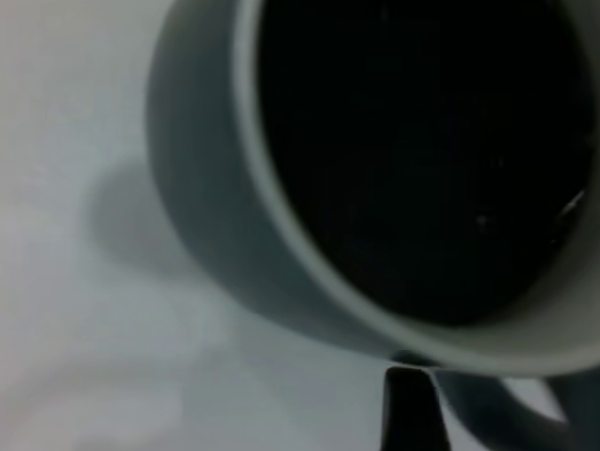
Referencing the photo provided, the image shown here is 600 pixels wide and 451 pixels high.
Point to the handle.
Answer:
(567, 434)

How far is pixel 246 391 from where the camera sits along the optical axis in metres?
0.19

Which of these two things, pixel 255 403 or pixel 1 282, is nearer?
pixel 1 282

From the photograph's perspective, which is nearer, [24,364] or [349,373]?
[24,364]

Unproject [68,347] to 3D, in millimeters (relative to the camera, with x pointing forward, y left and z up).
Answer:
(175, 58, -31)

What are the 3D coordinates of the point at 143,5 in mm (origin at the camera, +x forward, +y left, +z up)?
(177, 39, 56)

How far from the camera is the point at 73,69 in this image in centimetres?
17.2

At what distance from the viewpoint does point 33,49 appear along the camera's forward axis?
0.556 ft

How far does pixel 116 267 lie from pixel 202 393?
41mm

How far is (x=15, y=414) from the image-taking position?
172 millimetres

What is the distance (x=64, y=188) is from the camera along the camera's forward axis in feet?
0.57

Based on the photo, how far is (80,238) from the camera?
6.88 inches

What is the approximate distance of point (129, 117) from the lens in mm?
177

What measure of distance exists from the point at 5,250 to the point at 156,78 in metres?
0.06

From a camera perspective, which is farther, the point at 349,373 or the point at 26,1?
the point at 349,373

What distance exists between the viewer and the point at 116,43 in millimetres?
175

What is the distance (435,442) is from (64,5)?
0.14 metres

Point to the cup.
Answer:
(213, 200)

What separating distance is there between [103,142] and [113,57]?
0.02 metres

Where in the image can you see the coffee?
[419, 131]
